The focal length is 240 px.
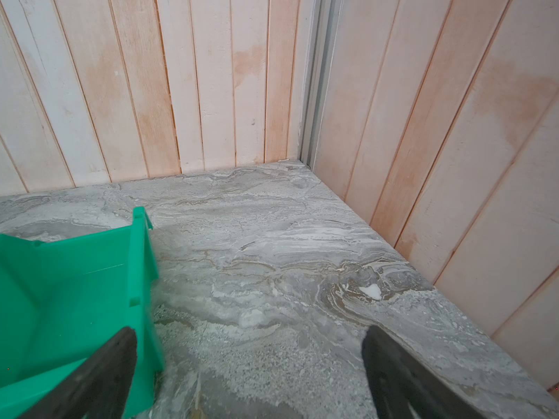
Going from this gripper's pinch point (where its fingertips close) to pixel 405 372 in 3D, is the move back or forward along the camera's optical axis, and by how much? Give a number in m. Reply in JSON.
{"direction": "back", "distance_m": 0.019}

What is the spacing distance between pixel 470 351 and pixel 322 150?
360mm

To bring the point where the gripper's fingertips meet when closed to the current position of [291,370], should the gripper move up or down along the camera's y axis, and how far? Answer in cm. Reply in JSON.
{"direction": "down", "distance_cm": 7.3}

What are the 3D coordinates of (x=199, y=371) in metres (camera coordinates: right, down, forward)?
(-0.066, 0.123, 0.186)

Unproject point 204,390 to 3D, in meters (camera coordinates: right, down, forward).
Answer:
(-0.059, 0.131, 0.176)

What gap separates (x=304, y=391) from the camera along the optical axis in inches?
7.29

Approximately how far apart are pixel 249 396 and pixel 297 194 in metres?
0.305

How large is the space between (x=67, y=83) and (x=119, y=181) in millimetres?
167

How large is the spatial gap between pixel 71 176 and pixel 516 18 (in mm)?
624

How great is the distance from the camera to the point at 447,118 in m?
0.280

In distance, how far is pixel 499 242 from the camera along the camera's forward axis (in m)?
0.258

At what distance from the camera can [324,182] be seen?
0.508 metres

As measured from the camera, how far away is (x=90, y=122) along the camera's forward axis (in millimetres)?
373

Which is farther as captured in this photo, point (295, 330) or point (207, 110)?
point (207, 110)

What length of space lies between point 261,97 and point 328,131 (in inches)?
5.59

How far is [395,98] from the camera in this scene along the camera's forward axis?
0.332m

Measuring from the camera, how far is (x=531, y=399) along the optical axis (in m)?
0.202

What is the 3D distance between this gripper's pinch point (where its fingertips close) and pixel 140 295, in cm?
9.9

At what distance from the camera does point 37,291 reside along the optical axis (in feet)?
0.663

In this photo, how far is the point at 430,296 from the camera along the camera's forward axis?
272 mm

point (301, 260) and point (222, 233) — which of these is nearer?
point (301, 260)

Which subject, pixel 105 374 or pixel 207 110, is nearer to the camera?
pixel 105 374

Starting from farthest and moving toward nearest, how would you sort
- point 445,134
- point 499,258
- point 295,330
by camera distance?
point 445,134, point 499,258, point 295,330

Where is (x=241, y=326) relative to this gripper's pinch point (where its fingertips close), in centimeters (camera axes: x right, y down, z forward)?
(-2.7, 5.4, 12.6)

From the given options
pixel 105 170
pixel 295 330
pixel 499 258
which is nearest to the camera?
pixel 295 330

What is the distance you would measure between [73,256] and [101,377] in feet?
0.731

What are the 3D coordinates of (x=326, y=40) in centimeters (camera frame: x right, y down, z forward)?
(7.7, -27.0, 41.0)
